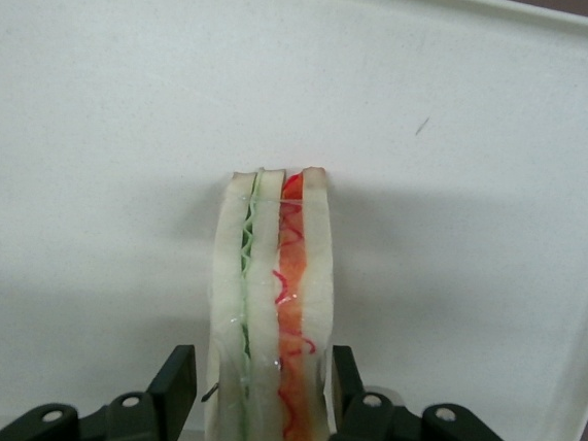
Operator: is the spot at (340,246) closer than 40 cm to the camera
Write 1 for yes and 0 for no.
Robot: 1
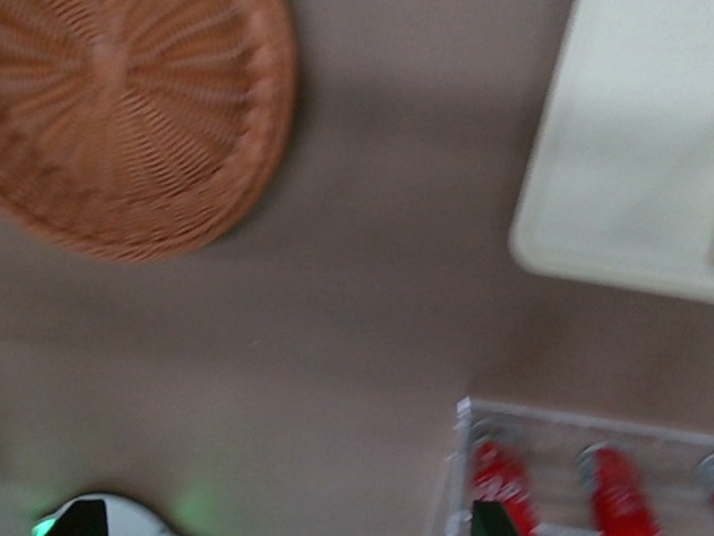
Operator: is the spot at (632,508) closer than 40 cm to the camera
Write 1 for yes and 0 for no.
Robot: 0
